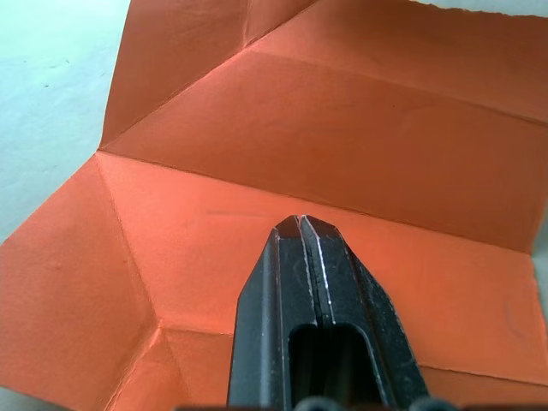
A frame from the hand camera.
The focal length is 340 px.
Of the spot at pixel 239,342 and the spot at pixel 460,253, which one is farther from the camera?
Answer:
spot at pixel 460,253
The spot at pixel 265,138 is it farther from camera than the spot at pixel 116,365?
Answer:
Yep
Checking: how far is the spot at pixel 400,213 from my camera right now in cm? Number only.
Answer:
11.0
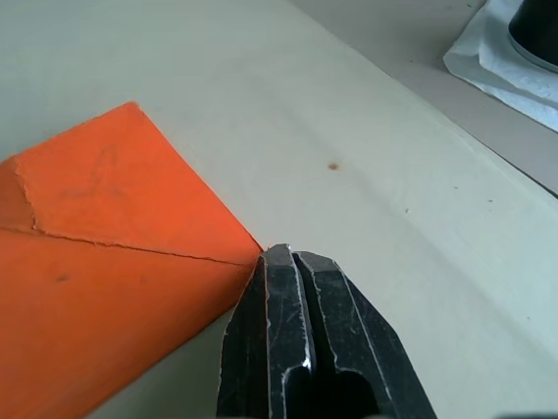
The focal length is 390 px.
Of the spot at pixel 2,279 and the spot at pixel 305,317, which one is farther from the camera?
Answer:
spot at pixel 2,279
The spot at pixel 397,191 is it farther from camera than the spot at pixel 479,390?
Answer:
Yep
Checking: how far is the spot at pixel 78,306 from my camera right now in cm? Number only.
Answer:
8.8
